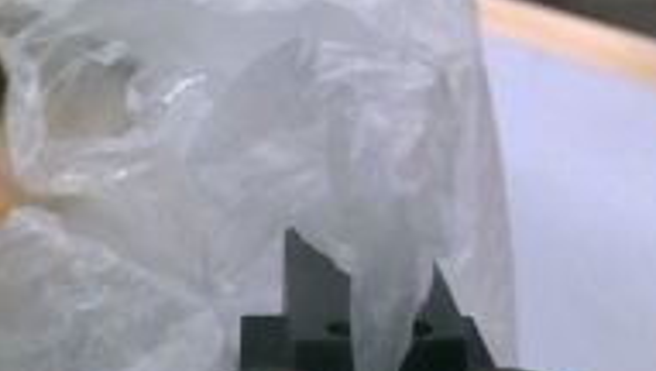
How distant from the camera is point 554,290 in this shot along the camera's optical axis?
0.927ft

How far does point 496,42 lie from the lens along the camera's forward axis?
1.385ft

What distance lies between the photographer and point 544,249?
29.9 cm

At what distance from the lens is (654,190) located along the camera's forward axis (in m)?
0.317

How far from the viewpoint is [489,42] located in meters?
0.423

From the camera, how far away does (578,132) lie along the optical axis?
13.91 inches

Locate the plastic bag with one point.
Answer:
[242,111]

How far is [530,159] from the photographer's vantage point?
0.341 meters

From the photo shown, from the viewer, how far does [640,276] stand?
283 mm

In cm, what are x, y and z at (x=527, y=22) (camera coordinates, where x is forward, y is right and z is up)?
(46.7, 12.0, 9.8)

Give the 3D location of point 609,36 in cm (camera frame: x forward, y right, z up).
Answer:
(44.9, 16.2, 8.6)
